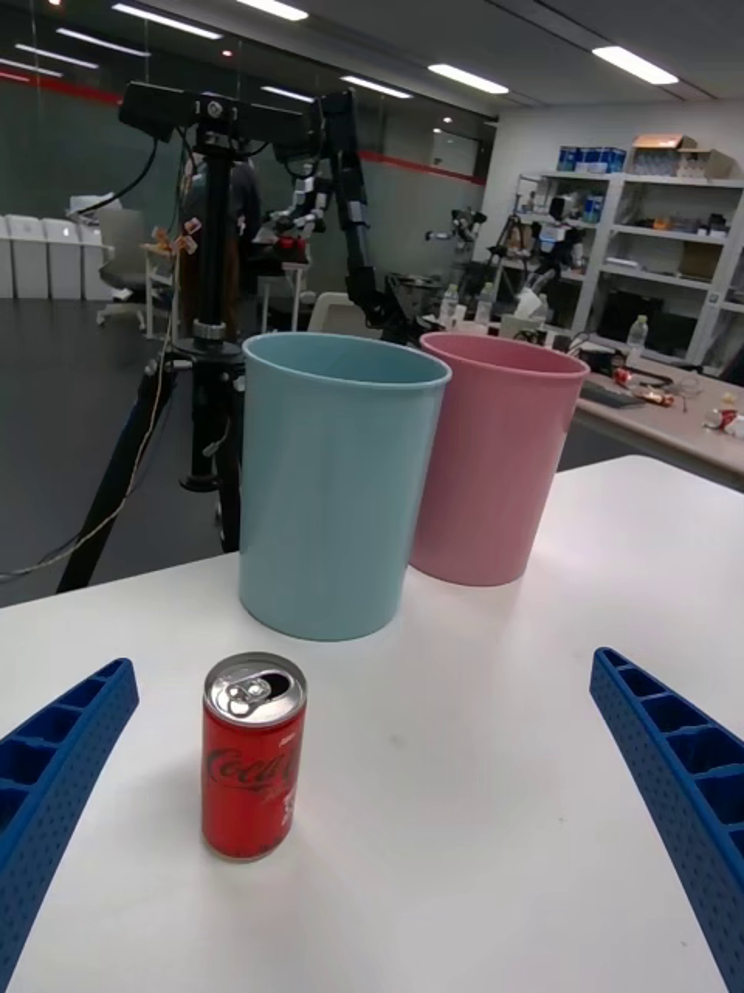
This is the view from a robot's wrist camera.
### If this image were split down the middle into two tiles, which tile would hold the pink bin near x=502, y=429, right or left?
right

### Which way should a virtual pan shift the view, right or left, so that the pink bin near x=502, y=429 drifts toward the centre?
right

